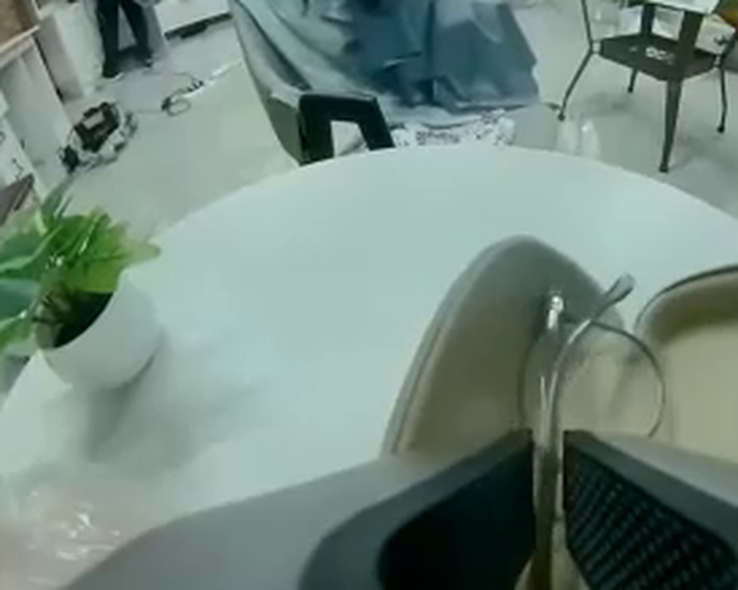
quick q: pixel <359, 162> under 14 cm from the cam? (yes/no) no
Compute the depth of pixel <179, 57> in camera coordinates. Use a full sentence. Pixel <179, 57> is at a depth of 311.9 cm.
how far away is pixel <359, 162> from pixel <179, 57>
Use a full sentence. The 3D distance between pixel <179, 57> and pixel <359, 162> comes to 369.1 cm.
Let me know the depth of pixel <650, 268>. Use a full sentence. The scene depth at pixel <650, 268> is 17.3 cm.
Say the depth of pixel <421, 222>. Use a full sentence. The camera sees pixel <421, 222> at a depth of 23.9 cm.
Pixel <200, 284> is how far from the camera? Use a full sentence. The camera is separated from pixel <200, 284> by 25.0 cm.
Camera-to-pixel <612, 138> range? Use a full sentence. The image puts pixel <612, 138> at a depth of 129.9 cm.
